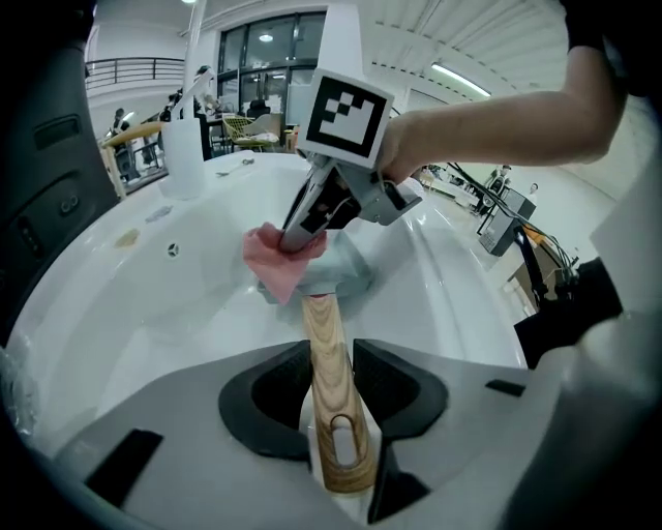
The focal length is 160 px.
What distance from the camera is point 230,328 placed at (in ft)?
0.658

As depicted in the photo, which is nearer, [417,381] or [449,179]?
[417,381]

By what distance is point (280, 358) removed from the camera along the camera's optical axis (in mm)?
79

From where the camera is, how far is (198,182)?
0.179m

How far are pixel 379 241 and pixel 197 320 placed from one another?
0.314 meters

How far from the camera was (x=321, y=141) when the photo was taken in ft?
0.324

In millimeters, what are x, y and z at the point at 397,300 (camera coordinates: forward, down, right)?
(169, 42, 76)

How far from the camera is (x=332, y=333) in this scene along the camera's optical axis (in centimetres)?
12.6

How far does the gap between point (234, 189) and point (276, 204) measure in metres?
0.130

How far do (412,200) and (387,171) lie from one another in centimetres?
5.0

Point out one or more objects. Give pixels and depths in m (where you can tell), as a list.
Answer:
- pan (347, 278)
- scrubber (271, 262): 0.182 m

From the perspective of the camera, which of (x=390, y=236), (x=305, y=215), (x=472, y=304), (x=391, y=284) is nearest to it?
(x=472, y=304)

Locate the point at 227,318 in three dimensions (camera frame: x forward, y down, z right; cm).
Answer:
(21.2, 8.6, -16.5)

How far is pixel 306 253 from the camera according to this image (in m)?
0.197

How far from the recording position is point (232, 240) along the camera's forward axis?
10.28 inches

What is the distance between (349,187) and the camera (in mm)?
131

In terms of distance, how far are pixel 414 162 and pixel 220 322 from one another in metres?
0.330

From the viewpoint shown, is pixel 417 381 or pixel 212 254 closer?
pixel 417 381
